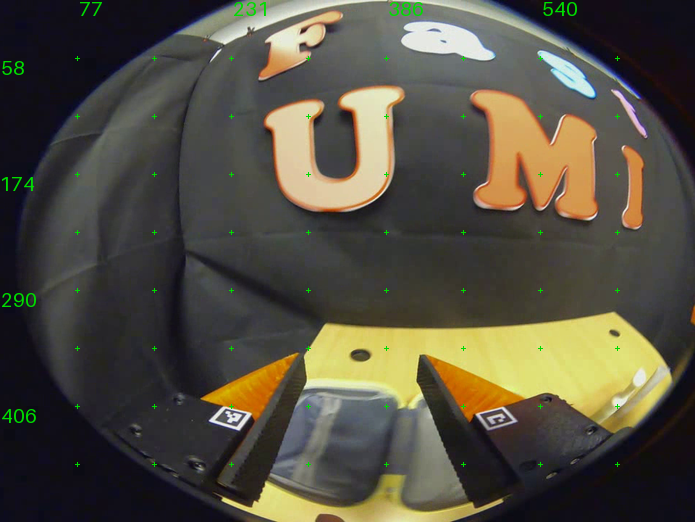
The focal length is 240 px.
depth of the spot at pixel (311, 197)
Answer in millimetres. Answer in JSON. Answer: {"answer_mm": 516}
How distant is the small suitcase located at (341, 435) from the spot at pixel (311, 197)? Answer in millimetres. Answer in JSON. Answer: {"answer_mm": 555}
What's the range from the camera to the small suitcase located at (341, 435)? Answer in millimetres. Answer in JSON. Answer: {"answer_mm": 285}
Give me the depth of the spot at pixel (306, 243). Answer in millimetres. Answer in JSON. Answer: {"answer_mm": 584}
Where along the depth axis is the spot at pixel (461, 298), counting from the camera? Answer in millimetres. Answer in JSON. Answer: {"answer_mm": 563}
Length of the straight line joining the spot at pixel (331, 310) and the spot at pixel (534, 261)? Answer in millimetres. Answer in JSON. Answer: {"answer_mm": 595}
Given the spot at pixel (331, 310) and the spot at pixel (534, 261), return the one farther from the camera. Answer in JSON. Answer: {"answer": "spot at pixel (331, 310)"}
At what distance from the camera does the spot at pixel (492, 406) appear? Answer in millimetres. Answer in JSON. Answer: {"answer_mm": 67}
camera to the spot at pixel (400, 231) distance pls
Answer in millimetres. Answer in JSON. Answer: {"answer_mm": 514}
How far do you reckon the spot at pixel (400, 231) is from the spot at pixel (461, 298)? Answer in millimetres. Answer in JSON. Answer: {"answer_mm": 270}
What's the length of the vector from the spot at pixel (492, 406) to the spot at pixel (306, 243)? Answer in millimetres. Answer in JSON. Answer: {"answer_mm": 557}
